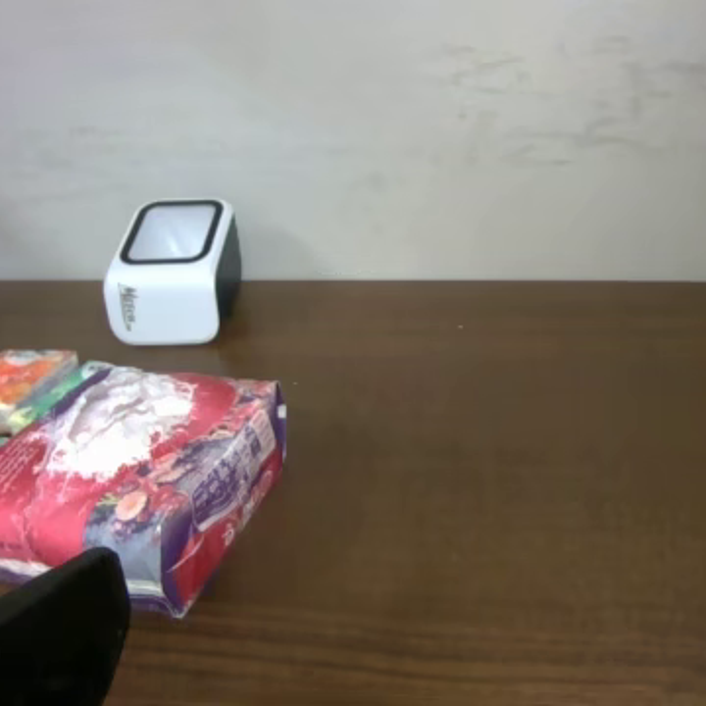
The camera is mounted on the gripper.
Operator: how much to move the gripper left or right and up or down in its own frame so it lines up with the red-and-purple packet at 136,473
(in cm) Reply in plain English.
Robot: Move the gripper 13.9 cm left and 10.2 cm down.
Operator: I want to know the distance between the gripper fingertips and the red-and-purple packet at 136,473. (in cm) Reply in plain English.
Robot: 24.2 cm in a straight line.
